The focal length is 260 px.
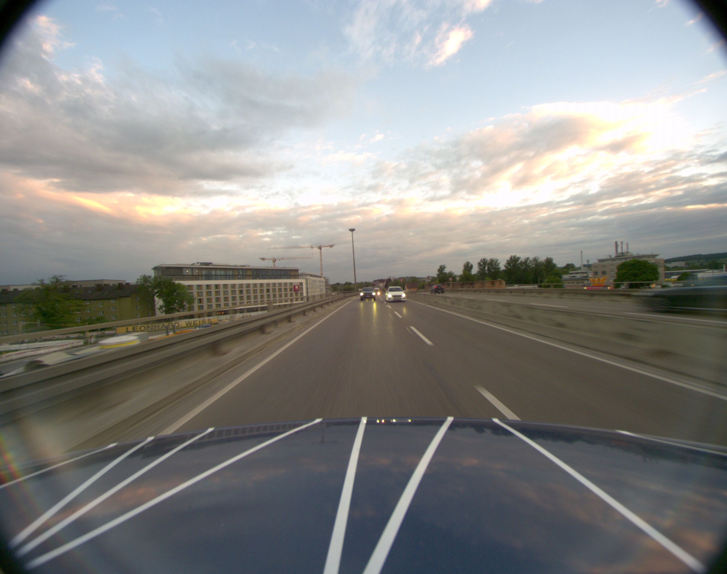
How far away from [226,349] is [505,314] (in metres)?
10.1

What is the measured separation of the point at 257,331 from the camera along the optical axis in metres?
7.65

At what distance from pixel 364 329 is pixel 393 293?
1713 cm

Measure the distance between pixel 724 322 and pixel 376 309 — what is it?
570 inches

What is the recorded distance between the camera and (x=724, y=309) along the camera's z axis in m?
7.98

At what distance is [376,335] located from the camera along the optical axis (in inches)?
345

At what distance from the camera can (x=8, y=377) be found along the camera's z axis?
31323 mm

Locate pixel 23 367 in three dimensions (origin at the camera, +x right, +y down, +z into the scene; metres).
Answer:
(-51.27, 11.66, 38.31)

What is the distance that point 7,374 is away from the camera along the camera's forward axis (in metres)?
31.2

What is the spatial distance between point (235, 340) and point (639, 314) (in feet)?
48.8

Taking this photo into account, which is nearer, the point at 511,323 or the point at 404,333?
the point at 404,333

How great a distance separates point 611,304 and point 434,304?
9.93 metres

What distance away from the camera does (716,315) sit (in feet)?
26.9

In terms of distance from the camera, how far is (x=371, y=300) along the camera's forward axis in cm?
3003

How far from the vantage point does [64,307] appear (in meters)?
67.0

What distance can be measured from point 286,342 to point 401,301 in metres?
19.5

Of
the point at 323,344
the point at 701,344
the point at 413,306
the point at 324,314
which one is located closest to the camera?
the point at 701,344

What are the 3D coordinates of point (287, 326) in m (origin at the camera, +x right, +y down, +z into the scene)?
(-3.11, 1.49, 10.26)

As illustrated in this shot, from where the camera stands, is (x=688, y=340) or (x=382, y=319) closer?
(x=688, y=340)

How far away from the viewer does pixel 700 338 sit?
14.1ft

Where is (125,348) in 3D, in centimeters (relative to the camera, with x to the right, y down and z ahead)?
(-2010, 489, 2141)

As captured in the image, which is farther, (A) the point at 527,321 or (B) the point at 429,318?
(B) the point at 429,318

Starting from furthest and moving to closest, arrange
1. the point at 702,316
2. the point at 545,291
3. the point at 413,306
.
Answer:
the point at 545,291 > the point at 413,306 > the point at 702,316
